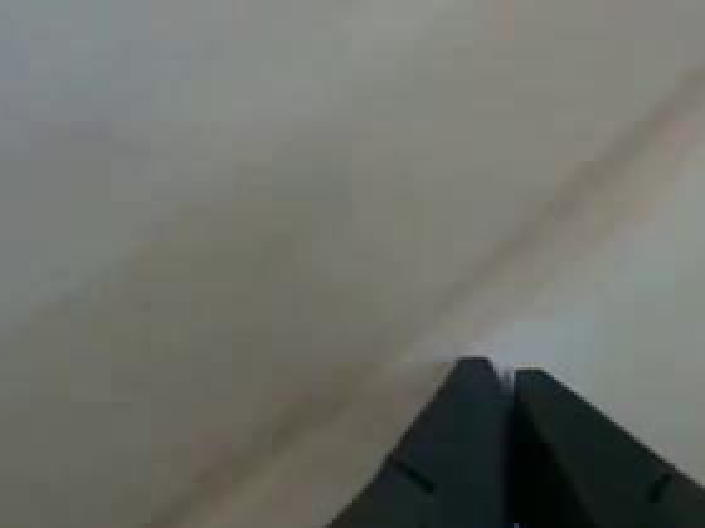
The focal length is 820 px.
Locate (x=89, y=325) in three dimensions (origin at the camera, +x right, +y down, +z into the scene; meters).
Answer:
(-0.033, 0.008, 0.108)

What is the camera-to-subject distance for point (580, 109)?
11.7cm

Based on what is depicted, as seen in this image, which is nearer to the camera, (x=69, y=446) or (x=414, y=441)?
(x=414, y=441)

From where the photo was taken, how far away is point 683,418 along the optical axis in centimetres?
11.3

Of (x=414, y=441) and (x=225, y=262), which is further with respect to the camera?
(x=225, y=262)

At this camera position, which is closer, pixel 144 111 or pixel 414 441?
pixel 414 441

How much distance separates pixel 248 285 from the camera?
0.110 metres

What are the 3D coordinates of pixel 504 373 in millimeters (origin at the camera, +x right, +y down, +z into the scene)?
(21, 15, 110)

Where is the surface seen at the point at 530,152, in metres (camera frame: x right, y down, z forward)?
(0.026, -0.016, 0.115)

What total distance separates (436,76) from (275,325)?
0.042 meters

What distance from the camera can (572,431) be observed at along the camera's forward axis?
0.269 feet

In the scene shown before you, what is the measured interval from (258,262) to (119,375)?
2.3 cm

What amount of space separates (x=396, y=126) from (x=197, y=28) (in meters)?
0.030

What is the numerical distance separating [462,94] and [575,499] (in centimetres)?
6.4

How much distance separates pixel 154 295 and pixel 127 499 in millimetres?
26

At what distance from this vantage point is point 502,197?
0.114 meters

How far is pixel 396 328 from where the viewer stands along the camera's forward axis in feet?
0.365

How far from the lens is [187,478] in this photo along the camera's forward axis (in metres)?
0.107

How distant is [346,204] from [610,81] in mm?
44

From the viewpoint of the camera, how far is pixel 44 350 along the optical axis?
0.107m

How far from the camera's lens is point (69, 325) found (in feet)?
0.354
